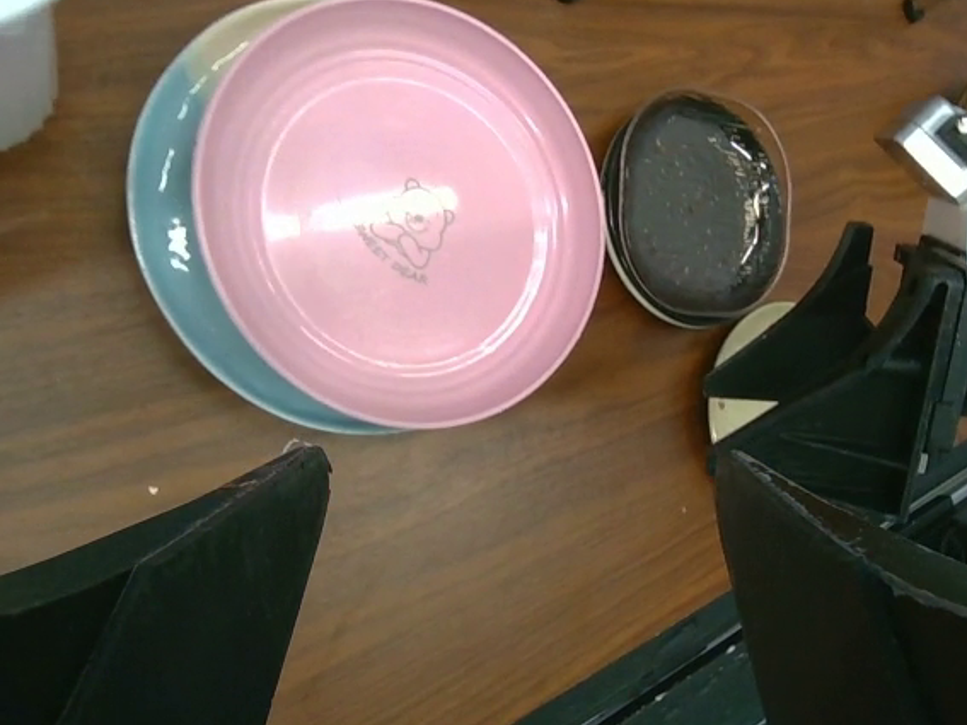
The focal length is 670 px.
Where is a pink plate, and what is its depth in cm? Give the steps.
Position in the image: (399, 202)
Endpoints: (243, 55), (555, 367)
Size in the image = √((555 - 243)² + (367 - 55)²) = 441 px
Actual size ≈ 19.5 cm
Depth = focal length × actual size / size in the image = 670 × 19.5 / 441 = 29.6 cm
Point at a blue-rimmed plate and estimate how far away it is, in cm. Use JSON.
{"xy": [161, 154], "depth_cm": 26.3}
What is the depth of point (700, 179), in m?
0.441
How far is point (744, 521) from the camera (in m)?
0.127
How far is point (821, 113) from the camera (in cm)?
53.3
